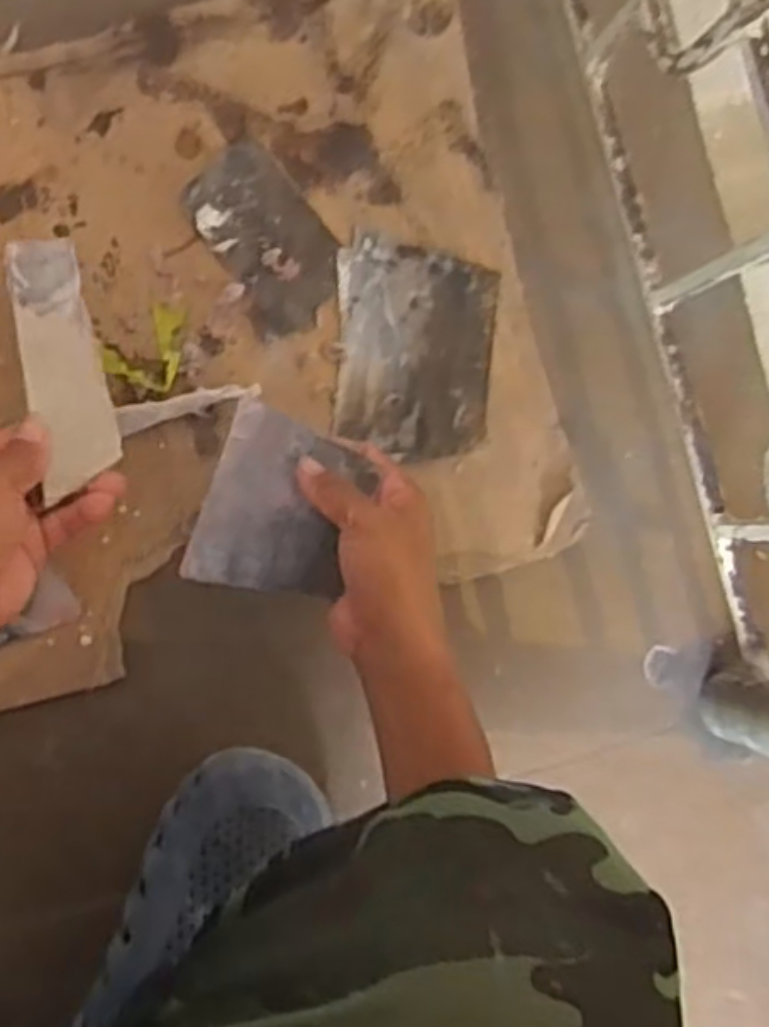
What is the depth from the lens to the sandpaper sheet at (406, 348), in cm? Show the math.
Edges: (416, 246), (416, 462)
Real size across the line of sight ~ 13.8 cm
Apparent size = 462 - 246 = 216 px
Focal length ~ 1030 px
Distance = focal length * real size / apparent size = 1030 * 13.8 / 216 = 65.8 cm
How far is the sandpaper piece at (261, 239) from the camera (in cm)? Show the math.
Edges: (213, 159), (314, 325)
Real size across the line of sight ~ 12.1 cm
Apparent size = sqrt((314 - 213)**2 + (325 - 159)**2) = 194 px
Distance = focal length * real size / apparent size = 1030 * 12.1 / 194 = 64.2 cm
